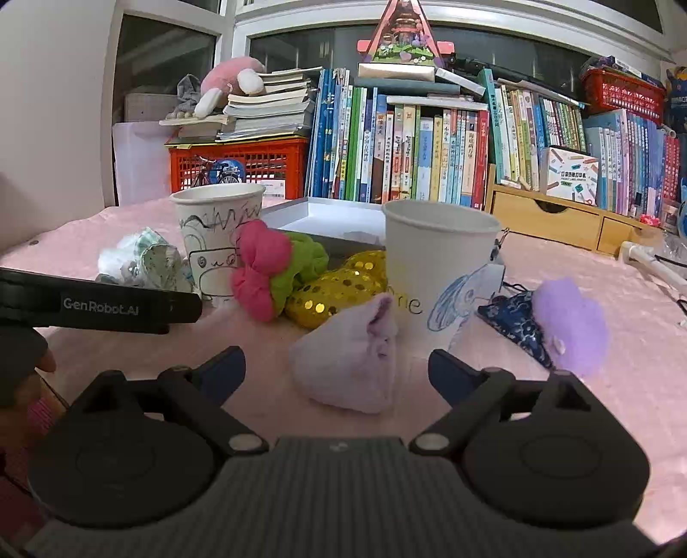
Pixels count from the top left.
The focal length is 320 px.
Question: What's the distance from my viewpoint to the pale lilac pouch @ [352, 361]? Give it in metres.
Answer: 0.136

Question: Which has the larger depth value, the purple fluffy ball @ [571, 322] or the red crate @ [241, 163]?
Answer: red crate

Question: Can you tell me which is farther away, the blue patterned pouch @ [515, 322] or the wooden drawer box @ [554, 219]?
Answer: wooden drawer box

Question: Which is the far one, pixel [533, 365] or the grey tray @ [326, 215]?
Answer: grey tray @ [326, 215]

Question: From the camera, how far is pixel [375, 86]? Give it in metres.
Answer: 0.558

Question: Is pixel [493, 379] farther from the camera than pixel [189, 181], or is it the other way around?
Answer: pixel [189, 181]

